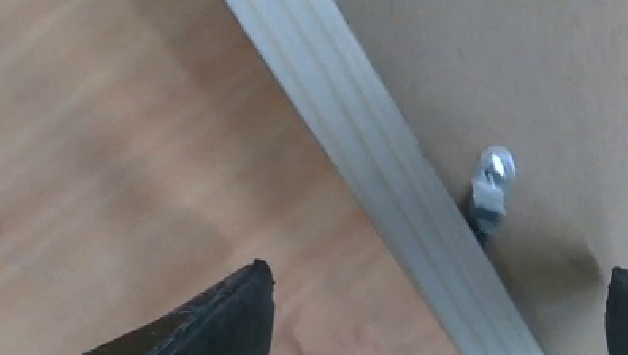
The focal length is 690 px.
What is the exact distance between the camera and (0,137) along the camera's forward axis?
0.17 m

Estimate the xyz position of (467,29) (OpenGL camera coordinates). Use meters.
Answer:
(0.035, 0.033, -0.152)

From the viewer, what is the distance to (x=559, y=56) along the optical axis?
0.500ft

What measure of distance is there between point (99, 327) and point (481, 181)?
10.2cm

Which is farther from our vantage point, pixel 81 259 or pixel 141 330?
pixel 81 259

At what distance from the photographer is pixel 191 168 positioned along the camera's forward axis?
0.18 metres

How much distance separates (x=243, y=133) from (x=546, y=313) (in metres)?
0.09

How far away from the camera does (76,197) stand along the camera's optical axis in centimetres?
17.5

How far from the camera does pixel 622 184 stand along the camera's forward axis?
16.0 centimetres

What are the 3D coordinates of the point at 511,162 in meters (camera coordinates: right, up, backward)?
(0.047, 0.004, -0.160)

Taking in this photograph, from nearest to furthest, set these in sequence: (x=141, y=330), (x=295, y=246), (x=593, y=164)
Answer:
(x=141, y=330) → (x=593, y=164) → (x=295, y=246)

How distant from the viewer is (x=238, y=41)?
171 mm

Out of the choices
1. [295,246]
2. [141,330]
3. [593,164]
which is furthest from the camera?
[295,246]

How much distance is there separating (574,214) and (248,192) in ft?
0.27

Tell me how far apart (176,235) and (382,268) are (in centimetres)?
5.3

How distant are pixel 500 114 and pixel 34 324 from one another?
0.12 m

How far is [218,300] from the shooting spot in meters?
0.12

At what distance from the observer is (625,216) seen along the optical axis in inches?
6.37

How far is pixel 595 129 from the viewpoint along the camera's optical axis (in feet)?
0.51

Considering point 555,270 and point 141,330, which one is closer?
point 141,330

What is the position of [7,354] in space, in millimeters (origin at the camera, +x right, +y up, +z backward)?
(-73, -43, -181)

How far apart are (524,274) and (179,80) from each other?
9.6 cm
